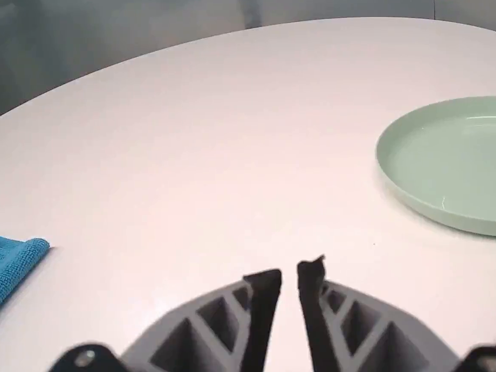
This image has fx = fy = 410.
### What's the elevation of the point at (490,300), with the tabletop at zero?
roughly 0.0 in

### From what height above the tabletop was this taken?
roughly 7.4 in

